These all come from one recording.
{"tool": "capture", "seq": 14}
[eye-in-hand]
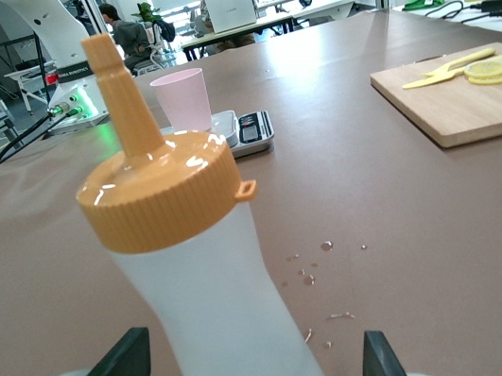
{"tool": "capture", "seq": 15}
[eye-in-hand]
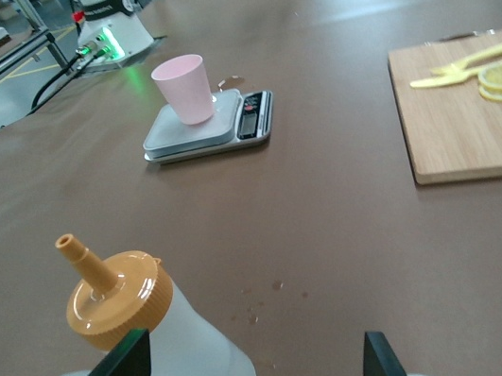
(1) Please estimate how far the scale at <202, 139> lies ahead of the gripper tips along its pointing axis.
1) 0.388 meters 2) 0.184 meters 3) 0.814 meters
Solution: 1) 0.388 meters
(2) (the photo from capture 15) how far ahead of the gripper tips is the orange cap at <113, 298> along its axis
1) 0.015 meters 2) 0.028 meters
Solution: 2) 0.028 meters
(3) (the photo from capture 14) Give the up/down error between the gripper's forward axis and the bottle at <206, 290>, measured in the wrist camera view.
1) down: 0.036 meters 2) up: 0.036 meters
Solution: 2) up: 0.036 meters
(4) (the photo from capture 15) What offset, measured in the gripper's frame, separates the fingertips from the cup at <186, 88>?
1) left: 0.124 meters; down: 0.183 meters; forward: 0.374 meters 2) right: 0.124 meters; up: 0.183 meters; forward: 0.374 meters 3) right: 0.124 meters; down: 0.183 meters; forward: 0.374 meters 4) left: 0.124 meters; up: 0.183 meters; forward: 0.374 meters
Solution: 4) left: 0.124 meters; up: 0.183 meters; forward: 0.374 meters
